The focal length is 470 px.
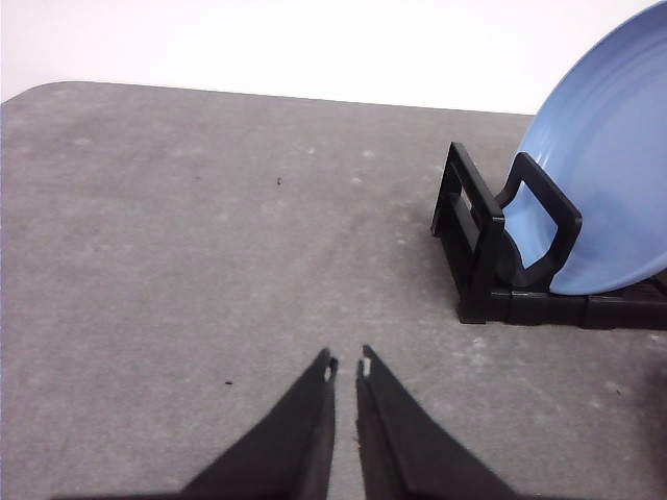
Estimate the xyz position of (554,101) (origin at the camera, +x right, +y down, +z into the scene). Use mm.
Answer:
(168, -120, 386)

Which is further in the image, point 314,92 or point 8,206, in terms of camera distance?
point 314,92

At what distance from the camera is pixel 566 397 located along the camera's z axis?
0.874ft

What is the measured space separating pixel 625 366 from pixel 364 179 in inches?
11.19

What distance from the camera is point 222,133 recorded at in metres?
0.556

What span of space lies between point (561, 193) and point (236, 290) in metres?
0.222

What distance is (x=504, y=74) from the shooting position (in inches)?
27.15

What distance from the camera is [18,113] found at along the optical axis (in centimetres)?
55.8

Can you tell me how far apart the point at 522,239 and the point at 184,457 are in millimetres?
272

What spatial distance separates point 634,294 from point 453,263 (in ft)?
0.387

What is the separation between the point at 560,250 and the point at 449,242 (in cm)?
9.3

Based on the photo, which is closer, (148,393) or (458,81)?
(148,393)

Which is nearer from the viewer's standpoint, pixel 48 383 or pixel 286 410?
pixel 286 410

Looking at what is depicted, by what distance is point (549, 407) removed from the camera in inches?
10.22

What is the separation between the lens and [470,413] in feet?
0.825

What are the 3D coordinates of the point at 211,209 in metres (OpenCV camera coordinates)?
(-0.117, -0.034, 0.407)

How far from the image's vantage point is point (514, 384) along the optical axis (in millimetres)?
271

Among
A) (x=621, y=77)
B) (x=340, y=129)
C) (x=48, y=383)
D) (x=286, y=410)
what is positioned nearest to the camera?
(x=286, y=410)

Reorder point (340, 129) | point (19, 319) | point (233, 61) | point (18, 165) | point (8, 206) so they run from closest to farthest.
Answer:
point (19, 319)
point (8, 206)
point (18, 165)
point (340, 129)
point (233, 61)

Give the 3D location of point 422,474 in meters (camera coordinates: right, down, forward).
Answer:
(0.012, 0.034, 0.073)

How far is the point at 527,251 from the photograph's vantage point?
1.137 ft

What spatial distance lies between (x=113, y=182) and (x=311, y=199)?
17.9 centimetres

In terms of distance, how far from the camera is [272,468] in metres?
0.074
